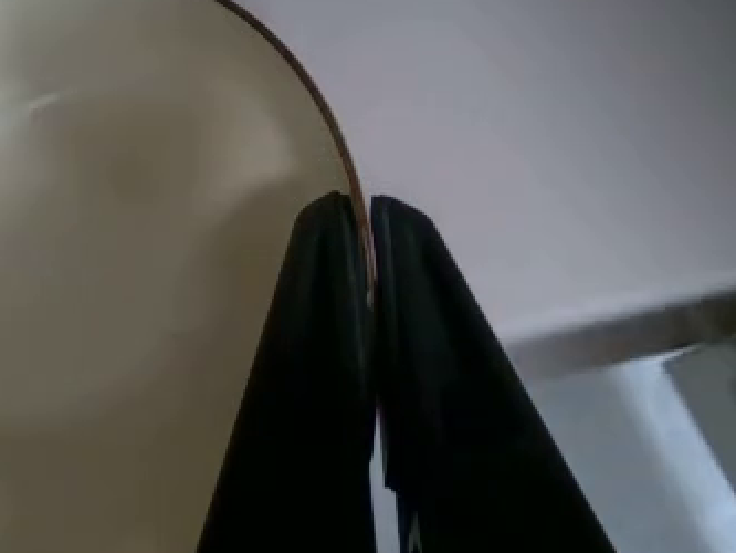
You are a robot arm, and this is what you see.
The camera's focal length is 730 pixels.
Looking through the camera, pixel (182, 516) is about 14.9 cm away.
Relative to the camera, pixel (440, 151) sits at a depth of 20.5 cm.
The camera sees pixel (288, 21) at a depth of 21.9 cm.
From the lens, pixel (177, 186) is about 15.6 cm away.
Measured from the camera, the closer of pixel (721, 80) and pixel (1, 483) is pixel (1, 483).
